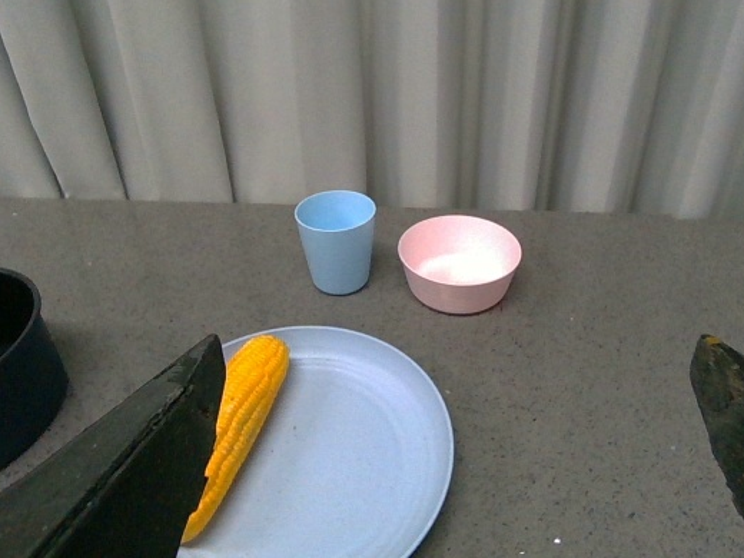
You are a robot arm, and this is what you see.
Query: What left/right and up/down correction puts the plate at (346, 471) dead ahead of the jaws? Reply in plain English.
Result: The end effector points straight at the plate at (346, 471) after shifting 45 millimetres left and 276 millimetres down.
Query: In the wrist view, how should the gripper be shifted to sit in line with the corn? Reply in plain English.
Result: Along its own axes, the gripper should go toward the corn by 114 millimetres left and 235 millimetres down.
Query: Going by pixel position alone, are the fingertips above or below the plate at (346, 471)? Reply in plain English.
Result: In the photo, the fingertips are above the plate at (346, 471).
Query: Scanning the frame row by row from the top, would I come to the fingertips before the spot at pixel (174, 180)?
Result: No.
